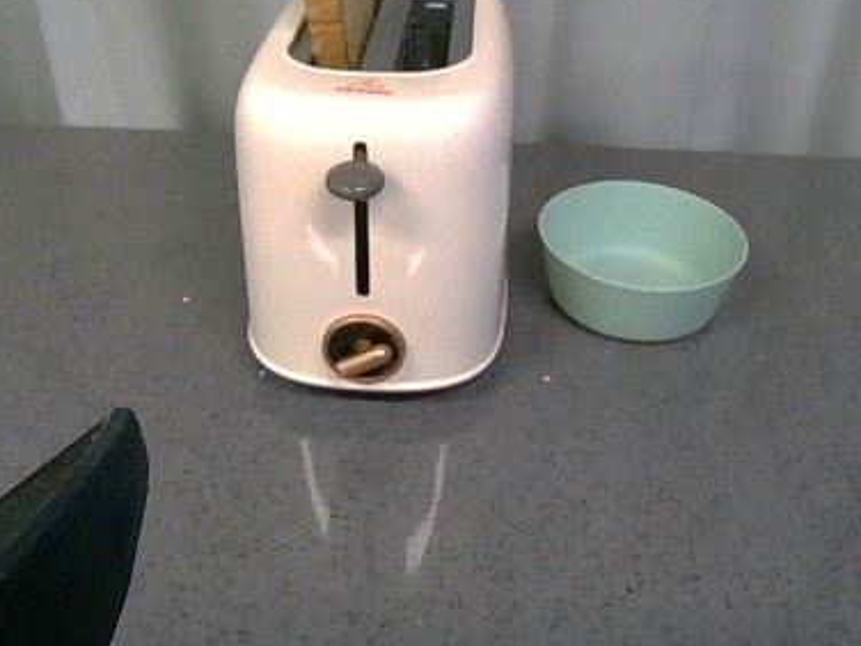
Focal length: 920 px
1. Should the hand be moved left or right to match up with the cream toaster at pixel (x=372, y=209)?
left
